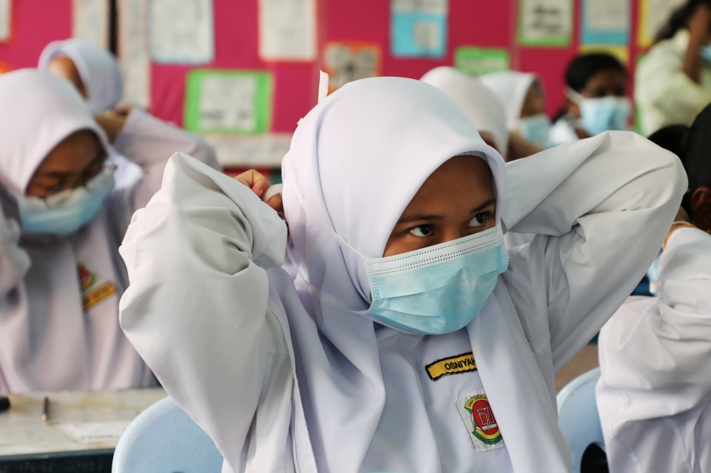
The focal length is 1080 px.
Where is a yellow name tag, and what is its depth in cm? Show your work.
Position in the image: (451, 366)
Edges: (427, 371), (473, 360)
Apparent size = sqrt((473 - 427)**2 + (371 - 360)**2) = 47 px
Real size ~ 5.2 cm
Depth = focal length * real size / apparent size = 1080 * 5.2 / 47 = 119.5 cm
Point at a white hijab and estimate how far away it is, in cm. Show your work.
Position in the image: (365, 211)
Edges: (342, 89), (515, 469)
Apparent size = sqrt((515 - 342)**2 + (469 - 89)**2) = 418 px
Real size ~ 44.5 cm
Depth = focal length * real size / apparent size = 1080 * 44.5 / 418 = 115.0 cm
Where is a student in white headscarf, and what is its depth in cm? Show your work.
Position in the image: (389, 295)
Edges: (129, 337), (670, 222)
Apparent size = sqrt((670 - 129)**2 + (337 - 222)**2) = 553 px
Real size ~ 58.8 cm
Depth = focal length * real size / apparent size = 1080 * 58.8 / 553 = 114.8 cm
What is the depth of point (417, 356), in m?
1.207
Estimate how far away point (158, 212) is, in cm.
100.6
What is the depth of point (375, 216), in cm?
113.1
